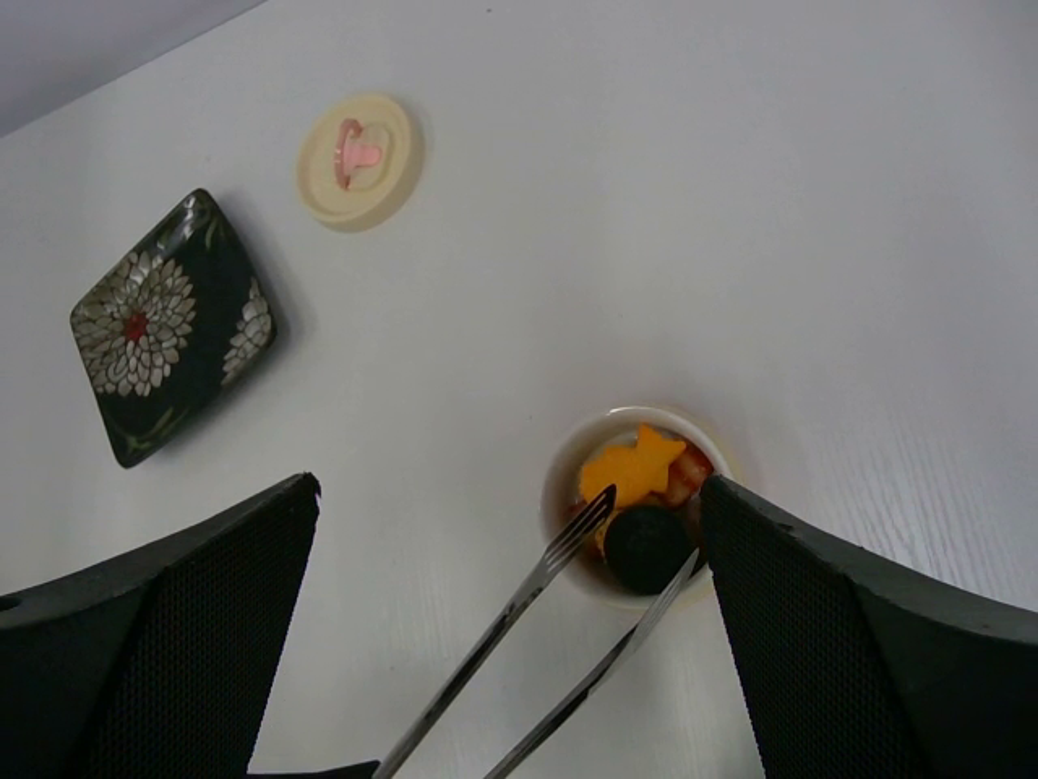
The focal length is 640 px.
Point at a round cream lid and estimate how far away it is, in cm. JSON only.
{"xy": [359, 166], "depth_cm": 51.3}
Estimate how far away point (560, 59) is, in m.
0.480
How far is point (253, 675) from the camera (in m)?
0.118
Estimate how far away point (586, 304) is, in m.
0.434
